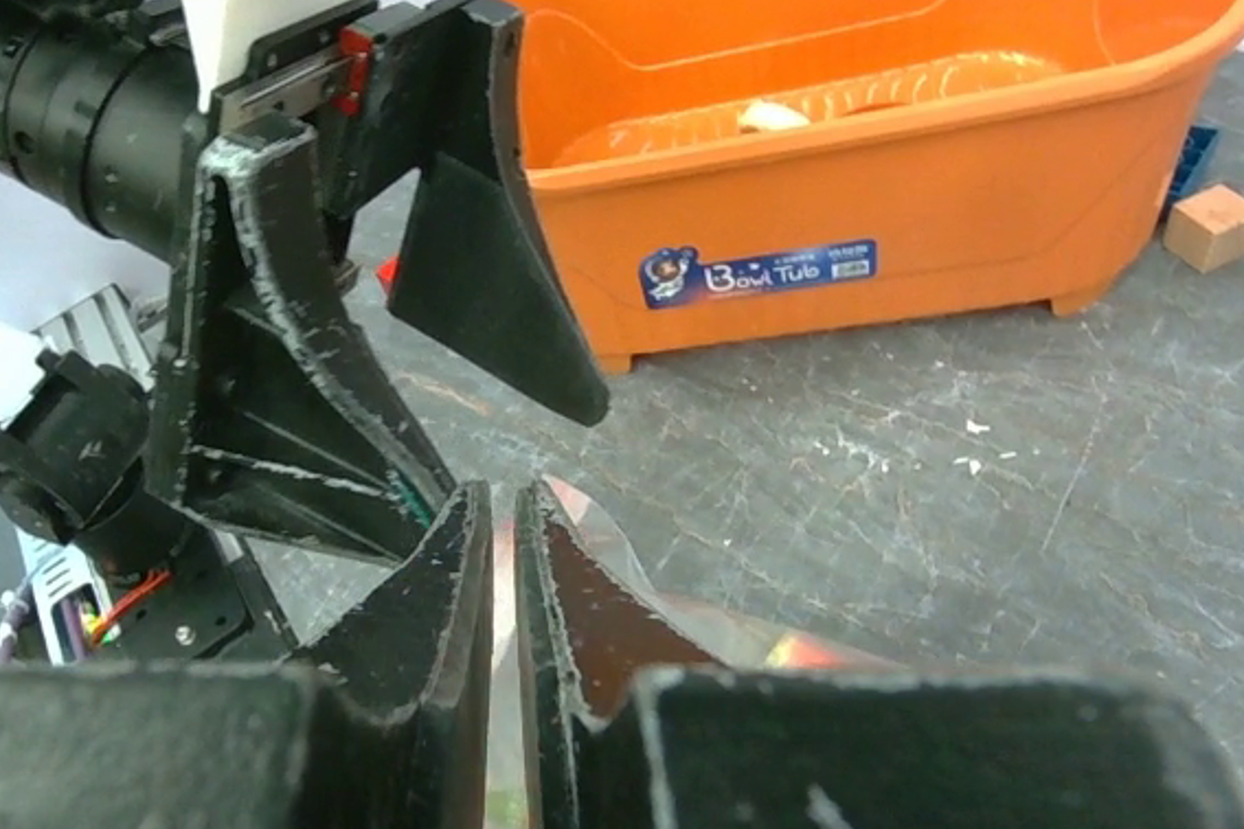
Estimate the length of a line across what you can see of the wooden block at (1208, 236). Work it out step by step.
Real size ≈ 4.1 cm
Endpoints: (1192, 263), (1236, 193)
Size in the image = √((1236 − 1192)² + (263 − 193)²) = 83 px
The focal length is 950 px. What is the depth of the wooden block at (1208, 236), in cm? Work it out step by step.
Depth = focal length × real size ÷ size in the image = 950 × 4.1 ÷ 83 = 46.9 cm
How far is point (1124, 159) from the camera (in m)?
0.42
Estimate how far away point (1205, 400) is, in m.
0.46
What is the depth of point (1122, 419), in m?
0.47
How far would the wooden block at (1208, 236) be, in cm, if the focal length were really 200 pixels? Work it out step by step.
Depth = focal length × real size ÷ size in the image = 200 × 4.1 ÷ 83 = 9.9 cm
